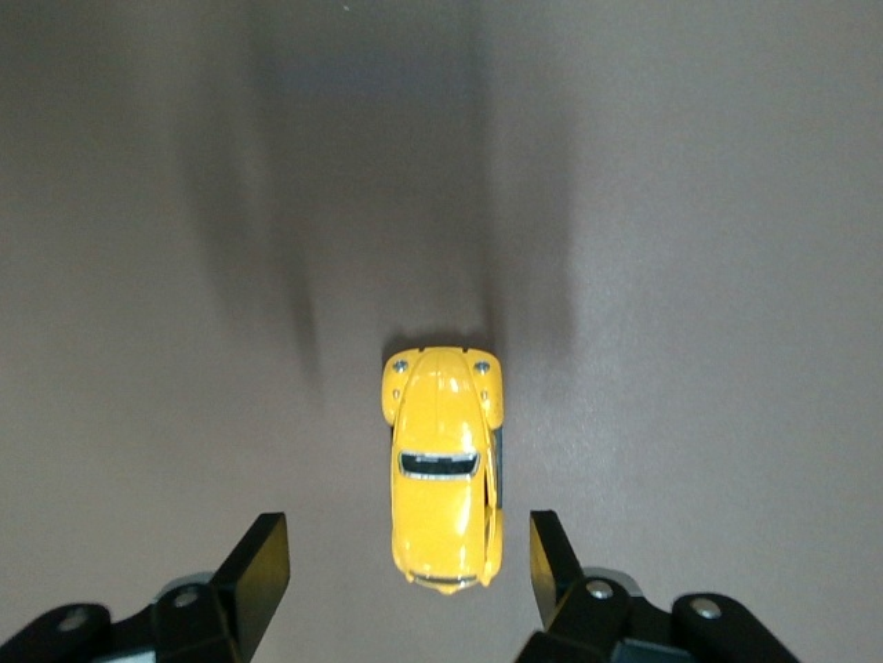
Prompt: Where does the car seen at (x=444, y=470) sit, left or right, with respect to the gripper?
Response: right

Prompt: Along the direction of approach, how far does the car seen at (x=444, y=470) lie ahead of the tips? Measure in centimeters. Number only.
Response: 2.0

